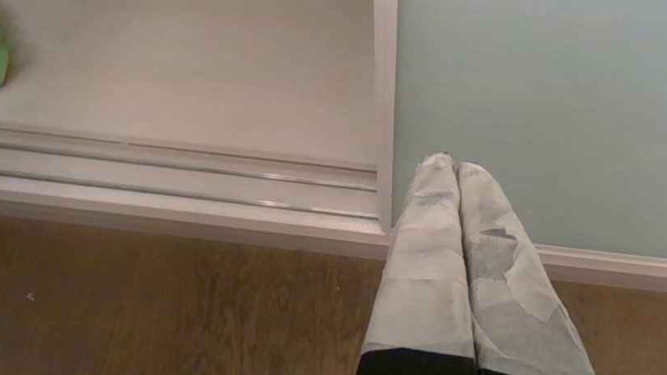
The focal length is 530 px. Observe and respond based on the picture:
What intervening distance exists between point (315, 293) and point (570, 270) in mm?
350

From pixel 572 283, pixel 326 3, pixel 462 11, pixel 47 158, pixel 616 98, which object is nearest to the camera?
pixel 462 11

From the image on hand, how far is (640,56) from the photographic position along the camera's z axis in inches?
13.82

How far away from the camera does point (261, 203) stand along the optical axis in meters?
0.724

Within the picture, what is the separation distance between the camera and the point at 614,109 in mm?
402

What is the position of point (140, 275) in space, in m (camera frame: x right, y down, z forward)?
(-0.263, 0.122, 0.764)

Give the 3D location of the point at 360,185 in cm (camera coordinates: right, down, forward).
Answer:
(4.0, -0.3, 72.5)

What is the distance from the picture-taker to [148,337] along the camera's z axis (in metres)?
0.724

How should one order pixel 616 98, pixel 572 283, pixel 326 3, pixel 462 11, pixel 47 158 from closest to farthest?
pixel 462 11, pixel 616 98, pixel 572 283, pixel 47 158, pixel 326 3

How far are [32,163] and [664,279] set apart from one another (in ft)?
2.887

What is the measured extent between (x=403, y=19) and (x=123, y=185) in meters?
0.523

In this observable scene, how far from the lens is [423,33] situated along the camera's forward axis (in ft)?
1.204

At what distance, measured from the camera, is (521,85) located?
0.395 m

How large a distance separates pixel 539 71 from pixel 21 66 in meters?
0.766

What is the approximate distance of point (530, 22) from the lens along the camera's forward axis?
0.343 metres

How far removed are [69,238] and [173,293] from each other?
177mm

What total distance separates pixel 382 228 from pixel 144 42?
469 mm

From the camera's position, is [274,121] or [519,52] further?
[274,121]

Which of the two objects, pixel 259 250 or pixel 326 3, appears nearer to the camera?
pixel 259 250

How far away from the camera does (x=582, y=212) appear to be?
0.553 m

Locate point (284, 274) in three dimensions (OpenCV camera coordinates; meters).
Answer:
(-0.065, 0.122, 0.747)

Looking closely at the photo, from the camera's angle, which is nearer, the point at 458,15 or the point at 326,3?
the point at 458,15

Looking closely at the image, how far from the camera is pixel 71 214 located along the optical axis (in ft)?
2.609
